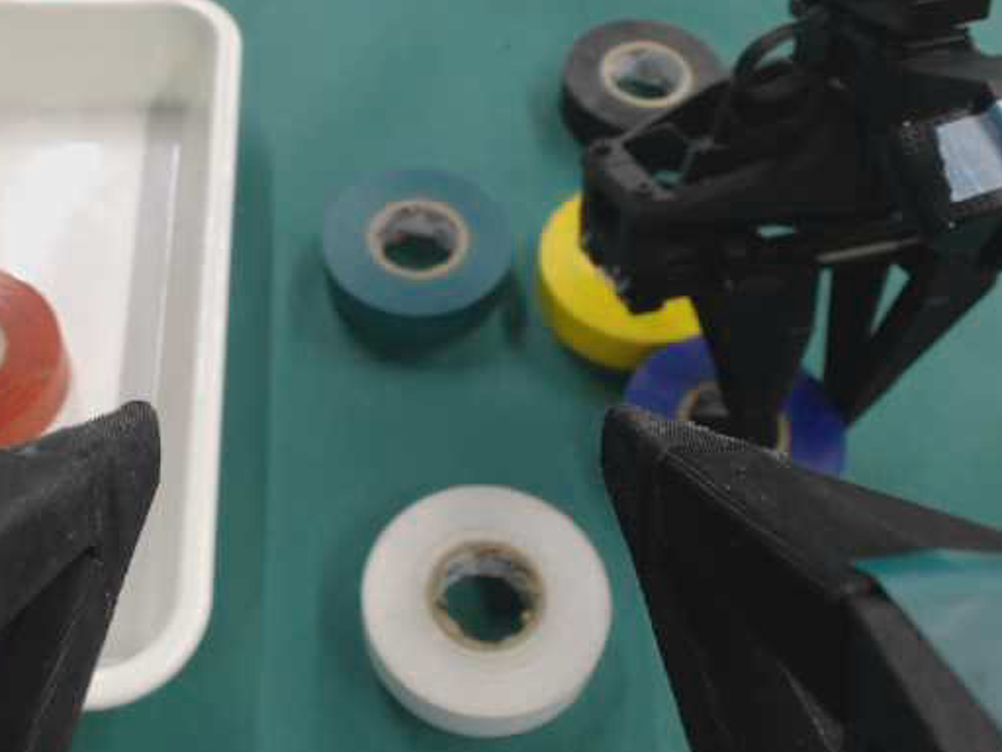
- Quick check: how far is the white roll at (466,684) from the yellow roll at (588,316)?
- ~146 mm
- Tell me the distance from the camera to the yellow roll at (588,316).
- ~446 mm
- whats closer to the camera the white roll at (466,684) or the teal roll at (417,243)
- the white roll
- Would a 100 mm slot accommodate the teal roll at (417,243) widthwise? Reply YES or NO.
- YES
- Is the white roll at (466,684) small enough across to fit a 40 mm opening? Reply YES or NO.
- NO
